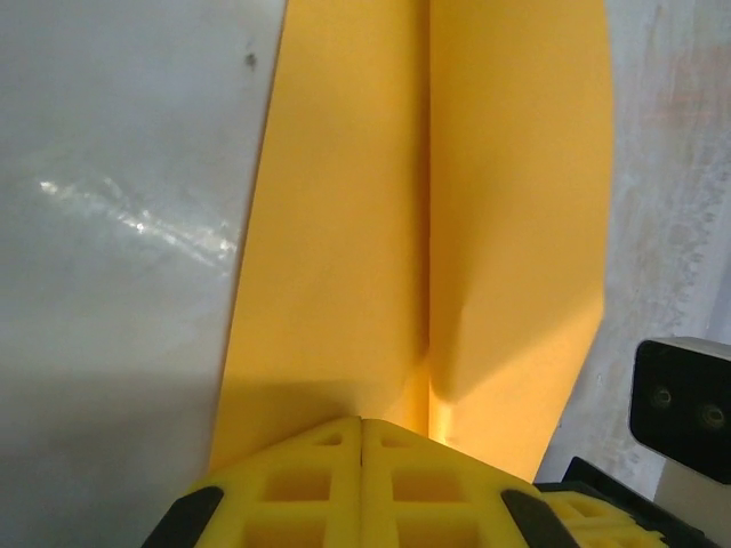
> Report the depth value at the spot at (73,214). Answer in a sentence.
The camera sees the spot at (73,214) at a depth of 5.1 cm.
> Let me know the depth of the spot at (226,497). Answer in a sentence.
By my estimate, the spot at (226,497) is 6.2 cm from the camera.
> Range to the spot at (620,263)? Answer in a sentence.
In camera coordinates, the spot at (620,263) has a depth of 21.3 cm.
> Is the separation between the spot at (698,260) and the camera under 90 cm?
Yes
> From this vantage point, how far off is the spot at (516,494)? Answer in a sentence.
From the viewpoint of this photo, the spot at (516,494) is 6.3 cm away.
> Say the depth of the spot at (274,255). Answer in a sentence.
In camera coordinates, the spot at (274,255) has a depth of 7.3 cm.
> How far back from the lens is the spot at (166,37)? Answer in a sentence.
Looking through the camera, the spot at (166,37) is about 5.4 cm away.
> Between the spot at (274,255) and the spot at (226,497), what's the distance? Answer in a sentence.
distance from the spot at (274,255) to the spot at (226,497) is roughly 3.6 cm
